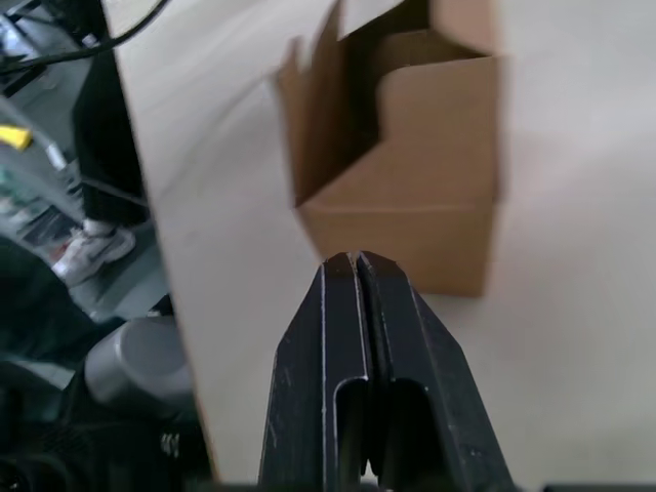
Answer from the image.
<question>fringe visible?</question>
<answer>nope</answer>
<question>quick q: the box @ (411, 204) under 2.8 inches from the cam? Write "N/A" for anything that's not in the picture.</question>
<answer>nope</answer>
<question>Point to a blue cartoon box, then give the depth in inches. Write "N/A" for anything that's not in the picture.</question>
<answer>N/A</answer>
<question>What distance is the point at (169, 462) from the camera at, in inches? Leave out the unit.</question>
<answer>12.9</answer>
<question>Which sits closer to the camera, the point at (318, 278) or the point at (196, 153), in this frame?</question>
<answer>point at (318, 278)</answer>
